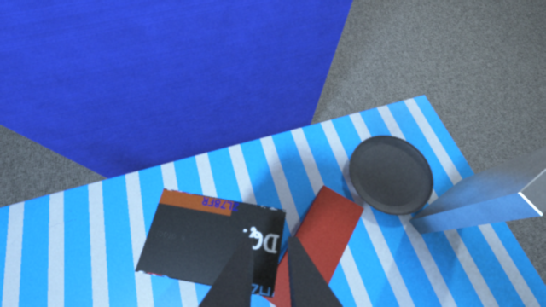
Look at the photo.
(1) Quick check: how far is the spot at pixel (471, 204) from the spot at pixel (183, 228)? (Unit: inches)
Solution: 11.3 inches.
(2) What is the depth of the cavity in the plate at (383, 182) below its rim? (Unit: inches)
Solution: 0.3 inches.
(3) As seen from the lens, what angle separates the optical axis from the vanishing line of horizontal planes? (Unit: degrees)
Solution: 68 deg.
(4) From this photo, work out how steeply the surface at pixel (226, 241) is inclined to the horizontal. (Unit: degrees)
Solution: 0 deg.
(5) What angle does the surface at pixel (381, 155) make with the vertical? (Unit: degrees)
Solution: 90 deg.
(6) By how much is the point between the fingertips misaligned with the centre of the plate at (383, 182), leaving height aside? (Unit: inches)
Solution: 9.0 inches.
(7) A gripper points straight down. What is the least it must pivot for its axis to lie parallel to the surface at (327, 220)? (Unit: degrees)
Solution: 90 deg.
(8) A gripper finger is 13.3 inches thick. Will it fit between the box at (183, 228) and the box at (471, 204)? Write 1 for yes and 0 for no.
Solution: 0
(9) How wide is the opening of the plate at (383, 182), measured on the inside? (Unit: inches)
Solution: 5.1 inches.
